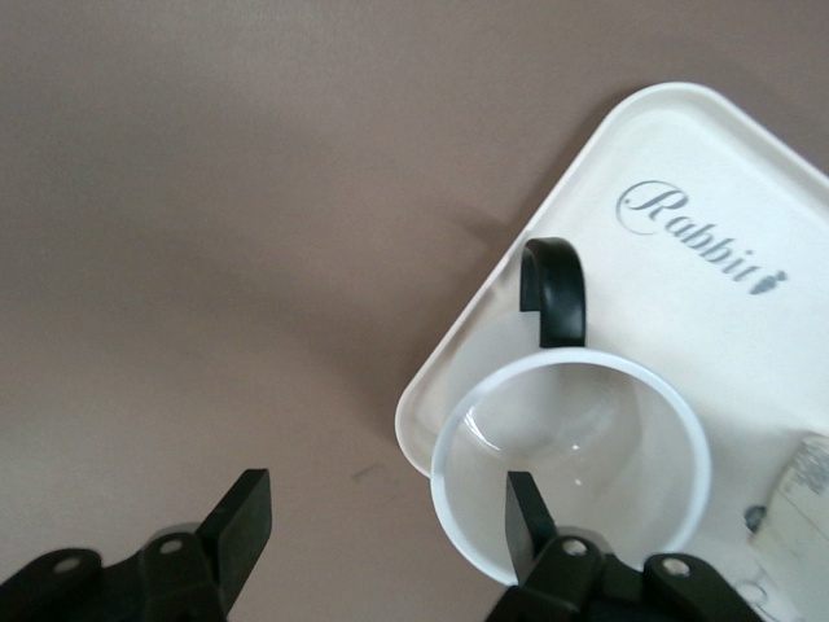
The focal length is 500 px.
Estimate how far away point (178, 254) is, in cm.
25.5
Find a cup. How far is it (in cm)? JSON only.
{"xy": [612, 443], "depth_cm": 24.2}
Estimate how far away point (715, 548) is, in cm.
27.1
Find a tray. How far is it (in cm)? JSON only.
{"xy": [694, 219], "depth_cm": 23.1}
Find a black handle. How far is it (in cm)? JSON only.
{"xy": [551, 266], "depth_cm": 17.4}
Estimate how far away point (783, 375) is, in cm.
24.6
